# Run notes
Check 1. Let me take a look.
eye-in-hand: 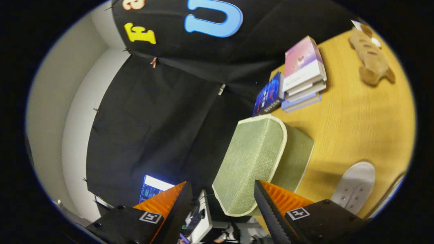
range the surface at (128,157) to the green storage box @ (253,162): 115.9 centimeters.
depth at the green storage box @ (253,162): 25.6 centimeters.
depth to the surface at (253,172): 25.1 centimeters.
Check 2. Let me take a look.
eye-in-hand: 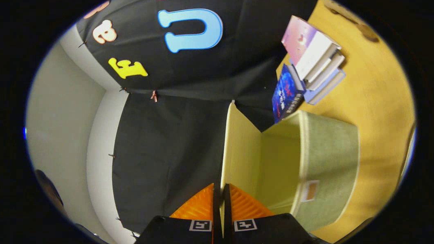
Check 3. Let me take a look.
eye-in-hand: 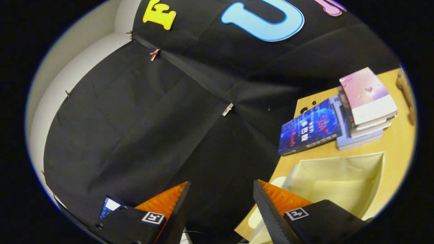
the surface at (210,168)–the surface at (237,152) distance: 21.0 centimeters.
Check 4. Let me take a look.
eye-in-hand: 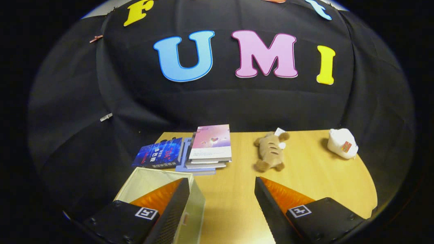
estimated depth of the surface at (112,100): 73.8 centimeters.
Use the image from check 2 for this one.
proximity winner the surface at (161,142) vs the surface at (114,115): The surface at (161,142).
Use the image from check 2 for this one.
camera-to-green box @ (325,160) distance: 14.2 centimeters.
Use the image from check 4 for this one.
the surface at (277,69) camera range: 61.4 centimeters.
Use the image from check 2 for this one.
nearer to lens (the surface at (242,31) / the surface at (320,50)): The surface at (320,50).
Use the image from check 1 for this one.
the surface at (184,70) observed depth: 109.8 centimeters.
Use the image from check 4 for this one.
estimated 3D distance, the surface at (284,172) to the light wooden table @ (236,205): 24.5 centimeters.
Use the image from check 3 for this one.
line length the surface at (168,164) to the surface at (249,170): 51.4 centimeters.
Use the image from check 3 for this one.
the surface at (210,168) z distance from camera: 75.7 centimeters.
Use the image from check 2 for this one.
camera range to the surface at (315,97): 30.0 centimeters.
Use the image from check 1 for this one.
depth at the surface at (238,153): 35.0 centimeters.
